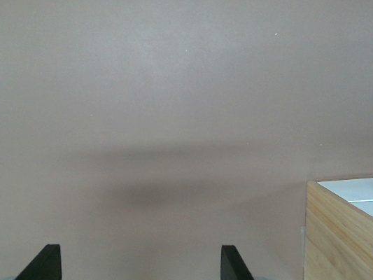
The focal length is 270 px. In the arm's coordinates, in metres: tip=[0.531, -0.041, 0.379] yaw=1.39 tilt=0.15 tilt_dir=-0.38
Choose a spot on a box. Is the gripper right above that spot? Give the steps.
Box: at (342, 239)
Going straight down, the gripper lands at: (159, 133)
Error right in the picture: about 0.308 m
Error up in the picture: about -0.162 m
Picture right, in the arm's axes = (cos(yaw), sin(yaw)) = (cos(1.39), sin(1.39)) = (0.180, 0.984)
Picture up, in the arm's axes = (-sin(yaw), cos(yaw)) = (-0.984, 0.180)
Move = error right * picture right + error up * picture up = 0.308 * (0.180, 0.984) + (-0.162) * (-0.984, 0.180) = (0.215, 0.274) m
Goal = tip + move = (0.531, -0.041) + (0.215, 0.274) = (0.746, 0.233) m
Length of the move = sqrt(0.215^2 + 0.274^2) = 0.348 m
Lined up (within 0.02 m)? 0.348 >= 0.02, so no
